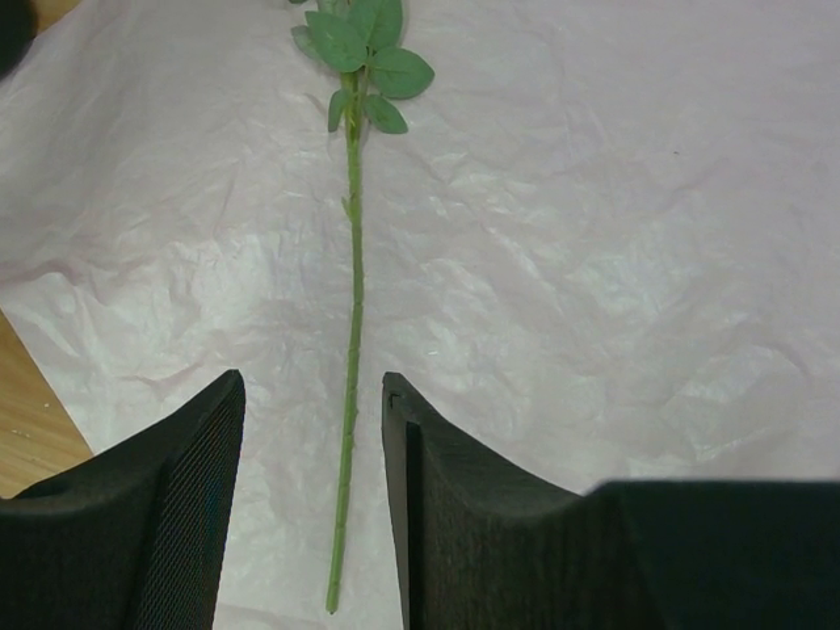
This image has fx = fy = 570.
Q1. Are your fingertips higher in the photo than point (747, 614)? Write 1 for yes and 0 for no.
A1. 1

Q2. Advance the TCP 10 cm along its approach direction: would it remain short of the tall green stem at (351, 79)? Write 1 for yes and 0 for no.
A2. 1

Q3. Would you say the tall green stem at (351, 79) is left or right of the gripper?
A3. right

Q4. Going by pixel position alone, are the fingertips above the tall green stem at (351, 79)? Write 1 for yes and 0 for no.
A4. 0

